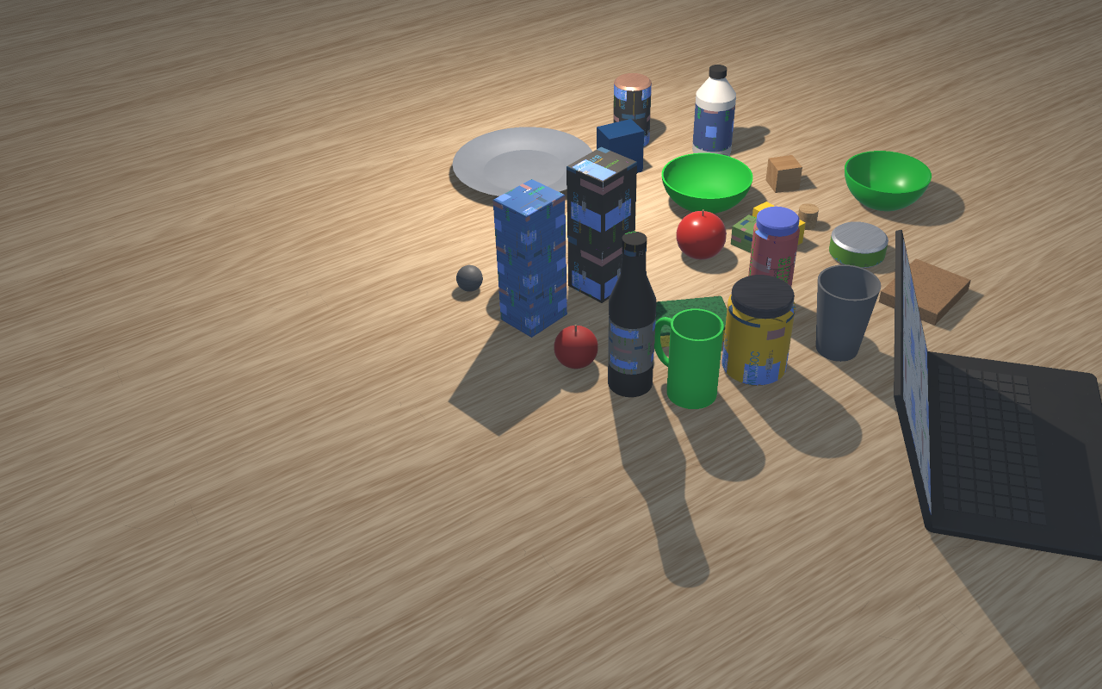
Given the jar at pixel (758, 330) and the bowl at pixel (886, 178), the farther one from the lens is the bowl.
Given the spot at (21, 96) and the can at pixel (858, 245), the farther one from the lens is the spot at (21, 96).
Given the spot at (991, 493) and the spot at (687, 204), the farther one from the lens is the spot at (687, 204).
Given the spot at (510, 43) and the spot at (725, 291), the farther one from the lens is the spot at (510, 43).
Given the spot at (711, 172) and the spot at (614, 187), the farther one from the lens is the spot at (711, 172).
